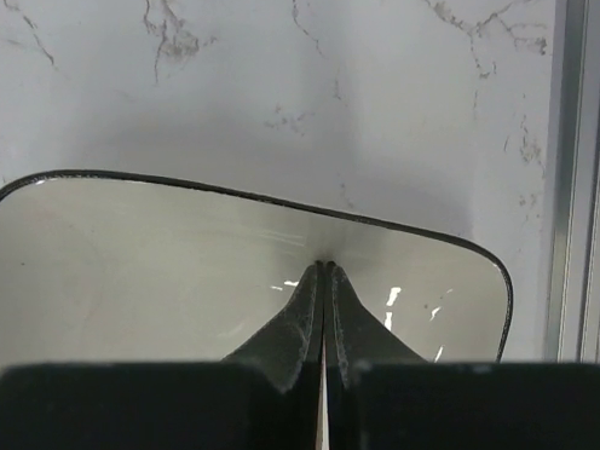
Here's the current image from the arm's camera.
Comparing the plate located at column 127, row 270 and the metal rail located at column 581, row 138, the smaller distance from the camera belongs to the plate.
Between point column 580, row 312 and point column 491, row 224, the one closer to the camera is point column 491, row 224.
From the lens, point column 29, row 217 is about 14.4 cm away.
